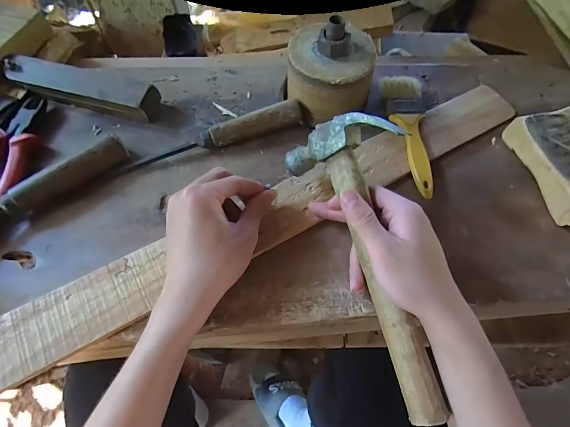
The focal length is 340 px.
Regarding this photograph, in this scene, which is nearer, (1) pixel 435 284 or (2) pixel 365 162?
(1) pixel 435 284

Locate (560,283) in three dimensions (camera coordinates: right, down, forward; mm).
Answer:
(273, 69, 324)

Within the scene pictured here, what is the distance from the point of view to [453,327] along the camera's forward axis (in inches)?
10.26

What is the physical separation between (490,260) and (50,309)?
42.0 centimetres

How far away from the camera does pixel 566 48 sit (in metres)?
0.483

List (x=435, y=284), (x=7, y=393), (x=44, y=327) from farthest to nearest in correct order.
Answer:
(x=7, y=393) > (x=44, y=327) > (x=435, y=284)

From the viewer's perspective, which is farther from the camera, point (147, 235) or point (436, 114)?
point (436, 114)

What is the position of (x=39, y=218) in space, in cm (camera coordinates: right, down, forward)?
(-25.8, 0.6, 37.0)

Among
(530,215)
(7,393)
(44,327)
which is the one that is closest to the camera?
(44,327)

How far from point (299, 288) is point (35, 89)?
1.328 feet

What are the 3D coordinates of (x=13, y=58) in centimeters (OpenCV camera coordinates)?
(-33.1, -19.0, 43.2)

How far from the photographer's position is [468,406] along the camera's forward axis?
27.0 cm

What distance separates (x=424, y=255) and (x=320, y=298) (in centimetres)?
10.7

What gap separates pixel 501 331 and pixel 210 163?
0.396 meters

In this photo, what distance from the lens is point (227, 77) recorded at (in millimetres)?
460

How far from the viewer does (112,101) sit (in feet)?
1.337

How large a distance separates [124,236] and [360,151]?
275 mm

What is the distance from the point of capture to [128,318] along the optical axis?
1.026 feet

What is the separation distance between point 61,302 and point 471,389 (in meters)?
0.359

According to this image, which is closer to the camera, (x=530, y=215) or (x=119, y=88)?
(x=530, y=215)

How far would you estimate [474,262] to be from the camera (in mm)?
337

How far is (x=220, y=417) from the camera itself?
0.905 metres

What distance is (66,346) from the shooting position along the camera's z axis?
0.988 ft
